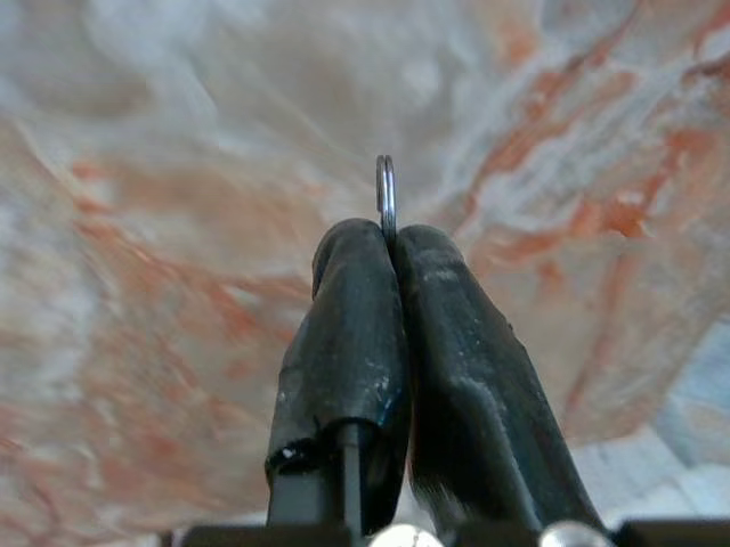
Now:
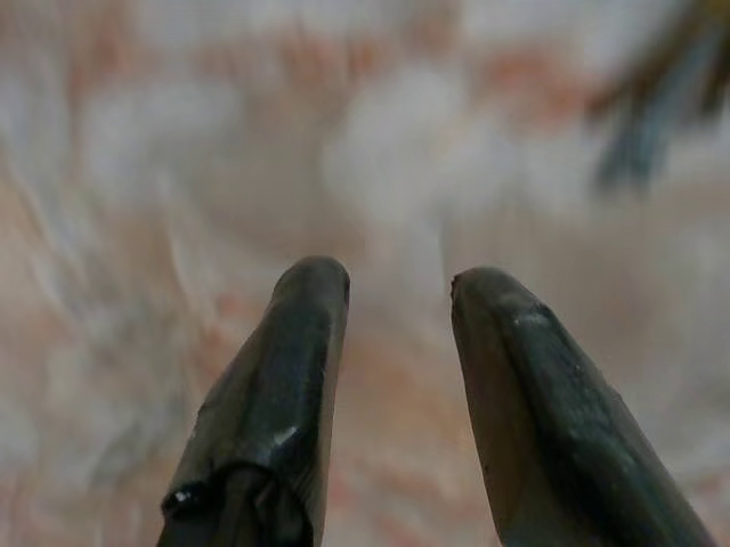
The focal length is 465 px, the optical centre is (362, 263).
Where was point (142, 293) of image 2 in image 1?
[28, 199]
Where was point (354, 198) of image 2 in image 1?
[135, 78]
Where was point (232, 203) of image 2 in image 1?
[61, 104]
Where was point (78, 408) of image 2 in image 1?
[17, 329]
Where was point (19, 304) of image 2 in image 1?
out of view
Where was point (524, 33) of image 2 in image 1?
out of view
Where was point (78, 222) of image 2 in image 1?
out of view
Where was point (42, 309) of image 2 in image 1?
out of view
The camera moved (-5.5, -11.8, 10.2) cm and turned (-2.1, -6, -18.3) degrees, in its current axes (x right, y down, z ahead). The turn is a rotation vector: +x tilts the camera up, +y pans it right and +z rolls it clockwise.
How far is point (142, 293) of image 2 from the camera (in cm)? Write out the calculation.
Match in image 1: (28, 199)
Lens distortion: small
Corrected for the turn = (28, 199) rotated by (2.1, 6, 18.3) degrees = (130, 97)
Shift in y = 97 − 293 = -196 px
Pixels from centre = 97 − 263 = -166 px
Depth = (focal length × move down − pixels from centre × move ahead) / shift = (465 × (-11.8) − (-166) × 10.2) / (-196) = (-5487 − (-1693.2)) / (-196) = -3793.8 / (-196) = 19.4 cm
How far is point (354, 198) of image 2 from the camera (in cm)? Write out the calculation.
Match in image 1: (135, 78)
Lens distortion: small
Corrected for the turn = (135, 78) rotated by (2.1, 6, 18.3) degrees = (258, 12)
Shift in y = 12 − 198 = -186 px
Pixels from centre = 12 − 263 = -251 px
Depth = (focal length × move down − pixels from centre × move ahead) / shift = (465 × (-11.8) − (-251) × 10.2) / (-186) = (-5487 − (-2560.2)) / (-186) = -2926.8 / (-186) = 15.7 cm
